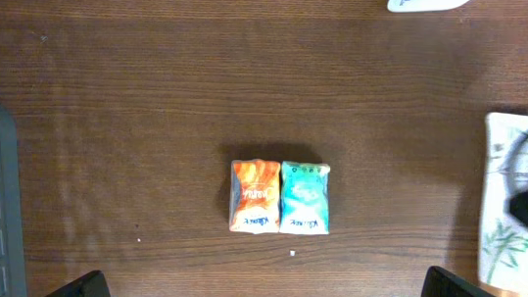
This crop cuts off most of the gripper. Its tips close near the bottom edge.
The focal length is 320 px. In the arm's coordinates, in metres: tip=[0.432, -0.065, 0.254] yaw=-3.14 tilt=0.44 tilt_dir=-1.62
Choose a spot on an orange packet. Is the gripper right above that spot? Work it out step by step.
Orange packet: at (255, 179)
Spot straight below the gripper: (260, 202)
Gap right in the image ≈ -0.006 m
Gap up in the image ≈ 0.024 m
Image right, in the arm's axes = (cos(yaw), sin(yaw)) = (cos(-3.14), sin(-3.14)) = (-1.000, -0.002)
Image up, in the arm's axes = (-sin(yaw), cos(yaw)) = (0.002, -1.000)
Move = gap right * image right + gap up * image up = -0.006 * (-1.000, -0.002) + 0.024 * (0.002, -1.000) = (0.006, -0.024) m
Target = tip + move = (0.432, -0.065) + (0.006, -0.024) = (0.438, -0.089) m
Distance to move = sqrt(0.006^2 + (-0.024)^2) = 0.025 m
Lined up (within 0.02 m)? 0.025 >= 0.02, so no
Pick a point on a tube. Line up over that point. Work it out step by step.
Tube: at (507, 241)
Spot straight below the gripper: (260, 202)
Gap right in the image ≈ 0.286 m
Gap up in the image ≈ -0.044 m
Image right, in the arm's axes = (cos(yaw), sin(yaw)) = (cos(-3.14), sin(-3.14)) = (-1.000, -0.002)
Image up, in the arm's axes = (-sin(yaw), cos(yaw)) = (0.002, -1.000)
Move = gap right * image right + gap up * image up = 0.286 * (-1.000, -0.002) + (-0.044) * (0.002, -1.000) = (-0.286, 0.043) m
Target = tip + move = (0.432, -0.065) + (-0.286, 0.043) = (0.146, -0.022) m
Distance to move = sqrt((-0.286)^2 + 0.043^2) = 0.289 m
Lined up before the move (within 0.02 m)? 0.289 >= 0.02, so no
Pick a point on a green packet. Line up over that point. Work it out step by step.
Green packet: at (305, 176)
Spot straight below the gripper: (260, 202)
Gap right in the image ≈ 0.045 m
Gap up in the image ≈ 0.028 m
Image right, in the arm's axes = (cos(yaw), sin(yaw)) = (cos(-3.14), sin(-3.14)) = (-1.000, -0.002)
Image up, in the arm's axes = (-sin(yaw), cos(yaw)) = (0.002, -1.000)
Move = gap right * image right + gap up * image up = 0.045 * (-1.000, -0.002) + 0.028 * (0.002, -1.000) = (-0.045, -0.028) m
Target = tip + move = (0.432, -0.065) + (-0.045, -0.028) = (0.387, -0.093) m
Distance to move = sqrt((-0.045)^2 + (-0.028)^2) = 0.053 m
Lined up before the move (within 0.02 m)? 0.053 >= 0.02, so no
